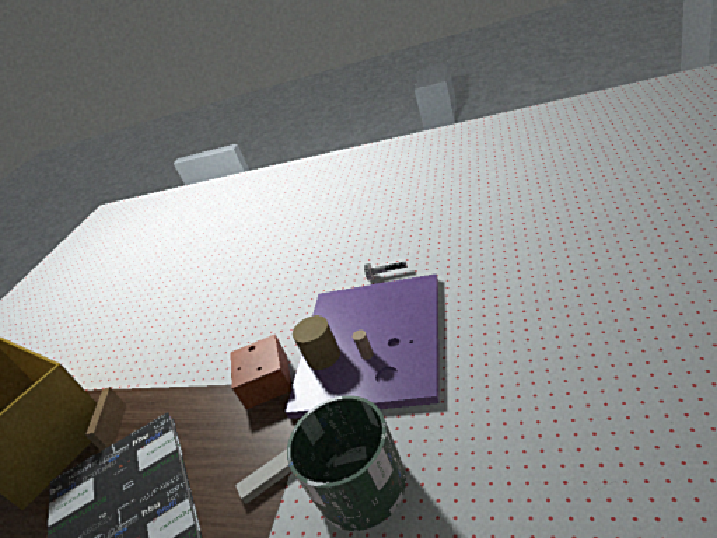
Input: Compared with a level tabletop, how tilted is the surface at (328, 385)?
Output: ~0°
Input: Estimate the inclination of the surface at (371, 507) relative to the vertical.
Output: ~2°
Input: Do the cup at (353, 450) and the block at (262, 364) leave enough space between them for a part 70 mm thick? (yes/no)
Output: yes
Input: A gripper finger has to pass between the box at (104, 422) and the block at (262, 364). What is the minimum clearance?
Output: ~164 mm
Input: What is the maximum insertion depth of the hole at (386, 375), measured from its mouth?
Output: ~4 mm
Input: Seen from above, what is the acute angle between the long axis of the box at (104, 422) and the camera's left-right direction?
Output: ~82°
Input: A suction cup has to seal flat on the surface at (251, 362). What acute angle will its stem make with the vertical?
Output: ~1°
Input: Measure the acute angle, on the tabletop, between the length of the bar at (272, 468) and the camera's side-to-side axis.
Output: ~31°
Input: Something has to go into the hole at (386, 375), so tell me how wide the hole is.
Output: ~26 mm
